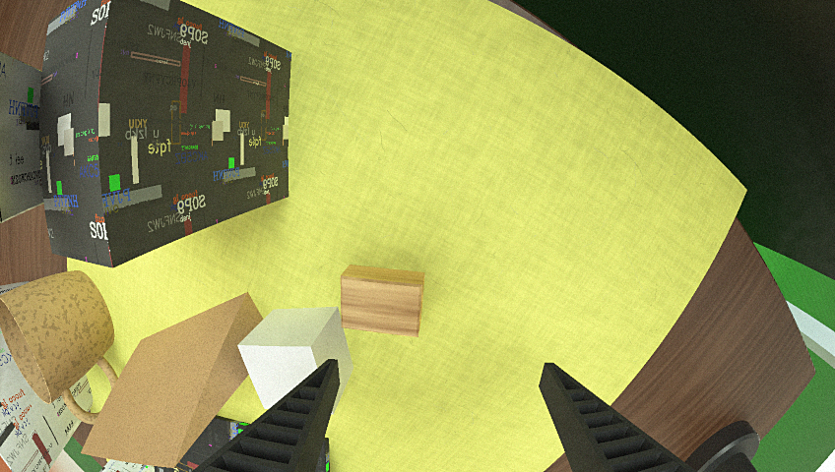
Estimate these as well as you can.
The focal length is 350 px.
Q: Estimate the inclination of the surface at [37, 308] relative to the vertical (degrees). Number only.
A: 2
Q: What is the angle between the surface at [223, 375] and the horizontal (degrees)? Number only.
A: 90
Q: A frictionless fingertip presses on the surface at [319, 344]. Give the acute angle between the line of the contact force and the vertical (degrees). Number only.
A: 90
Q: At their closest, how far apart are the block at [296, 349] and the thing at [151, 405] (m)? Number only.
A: 0.005
